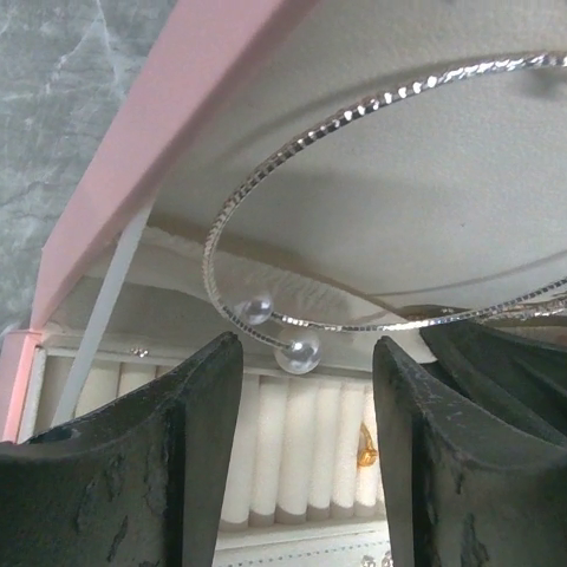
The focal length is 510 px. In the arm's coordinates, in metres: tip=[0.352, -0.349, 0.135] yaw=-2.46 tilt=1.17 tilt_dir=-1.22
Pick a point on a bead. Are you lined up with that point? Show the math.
Bead: at (253, 310)
Spot straight below the gripper: (268, 348)
Error right in the image ≈ -0.014 m
Error up in the image ≈ 0.010 m
Image right, in the arm's axes = (cos(yaw), sin(yaw)) = (cos(-2.46), sin(-2.46)) = (-0.777, -0.630)
Image up, in the arm's axes = (-sin(yaw), cos(yaw)) = (0.630, -0.777)
Move = error right × image right + error up × image up = -0.014 × (-0.777, -0.630) + 0.010 × (0.630, -0.777) = (0.017, 0.001) m
Target = tip + move = (0.352, -0.349) + (0.017, 0.001) = (0.369, -0.348) m
Length of the move = √(0.017² + 0.001²) = 0.017 m
Lined up (within 0.02 m)? 0.017 < 0.02, so yes
